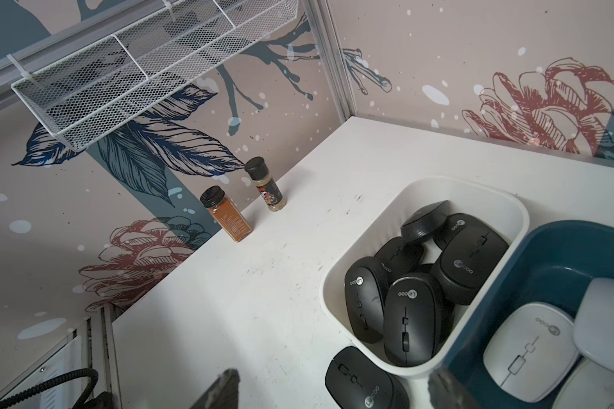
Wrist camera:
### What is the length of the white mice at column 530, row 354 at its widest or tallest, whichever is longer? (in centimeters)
9.1

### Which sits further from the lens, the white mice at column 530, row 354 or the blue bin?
blue bin

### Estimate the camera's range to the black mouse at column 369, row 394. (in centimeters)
26.8

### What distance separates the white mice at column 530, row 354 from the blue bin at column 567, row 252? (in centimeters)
11.9

